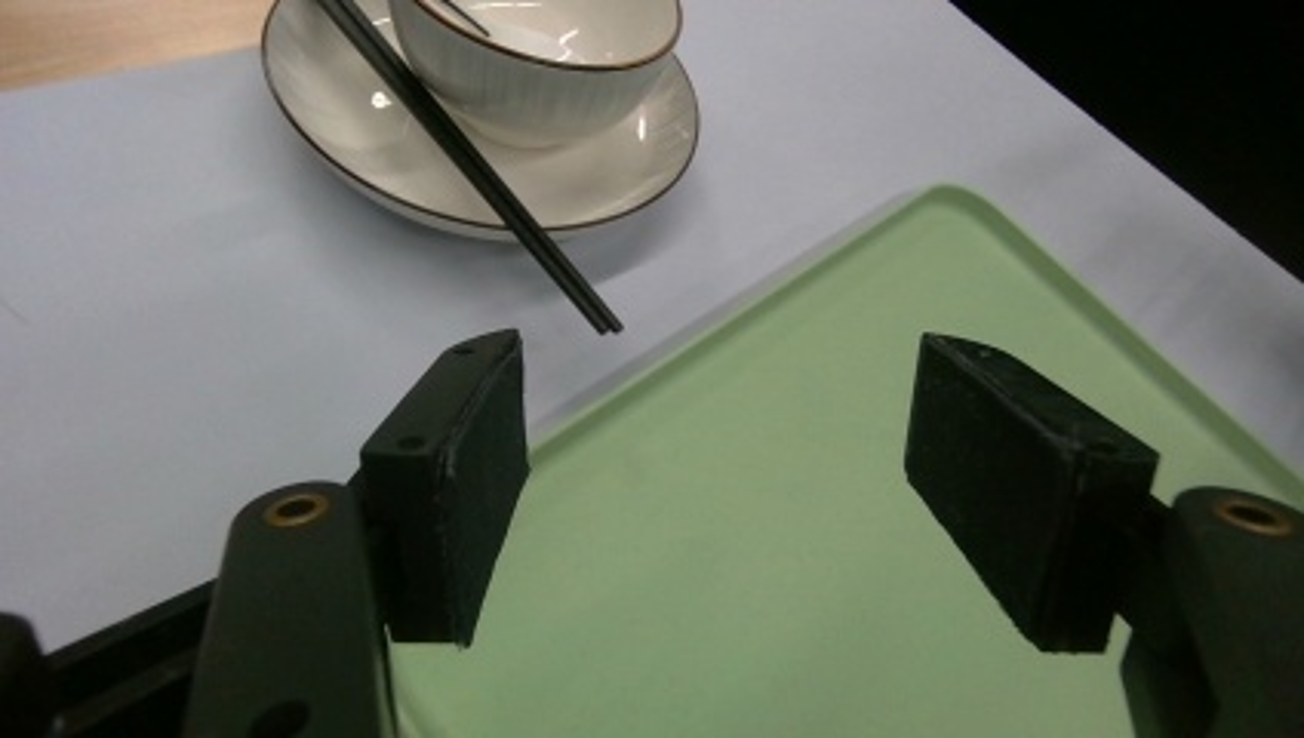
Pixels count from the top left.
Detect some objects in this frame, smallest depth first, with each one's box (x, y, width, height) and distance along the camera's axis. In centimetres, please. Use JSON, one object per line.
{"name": "white bowl", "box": [391, 0, 292, 148], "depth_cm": 23.3}
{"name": "green tray", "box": [394, 188, 910, 550], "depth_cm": 23.6}
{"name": "white plate", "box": [261, 0, 437, 240], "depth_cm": 27.4}

